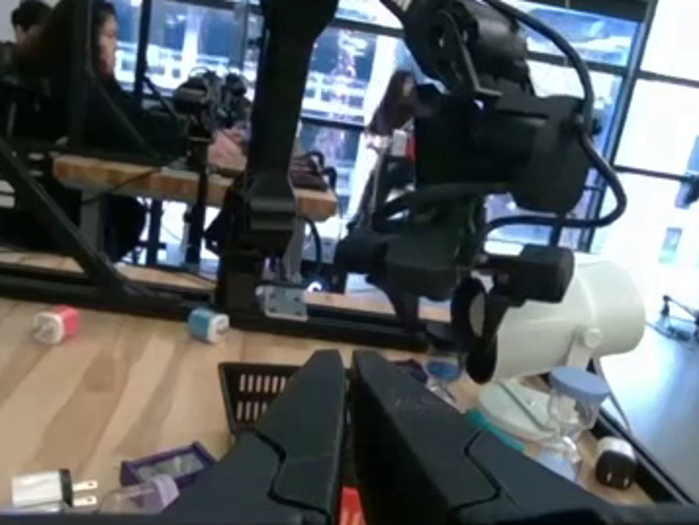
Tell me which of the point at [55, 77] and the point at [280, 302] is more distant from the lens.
The point at [55, 77]
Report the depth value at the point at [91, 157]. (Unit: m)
1.65 meters
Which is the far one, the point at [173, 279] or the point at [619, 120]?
The point at [619, 120]
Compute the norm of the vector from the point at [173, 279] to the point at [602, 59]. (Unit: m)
4.00 meters
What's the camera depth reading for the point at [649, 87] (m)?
4.17 meters
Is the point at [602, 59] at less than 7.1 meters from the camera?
Yes
